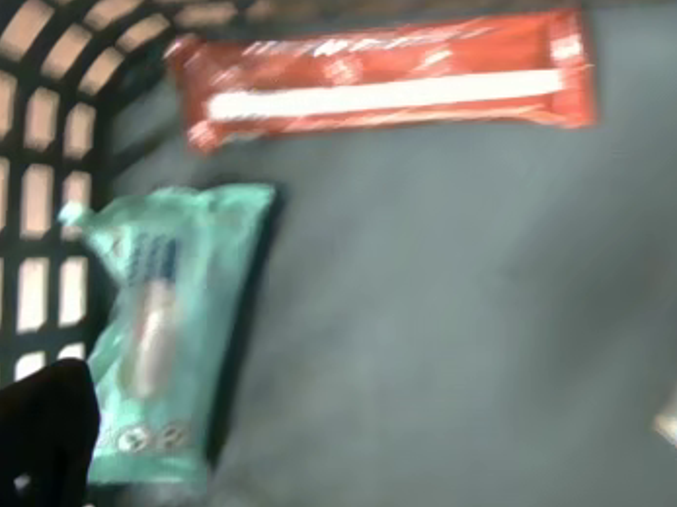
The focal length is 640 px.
Drawing a vertical line through the pale green wipes pack, how many of the red wrapper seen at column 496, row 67 and the pale green wipes pack lie strictly to its right in the picture: one or none?
One.
If the red wrapper is towed to the left on screen, is it being pulled toward the pale green wipes pack?
Yes.
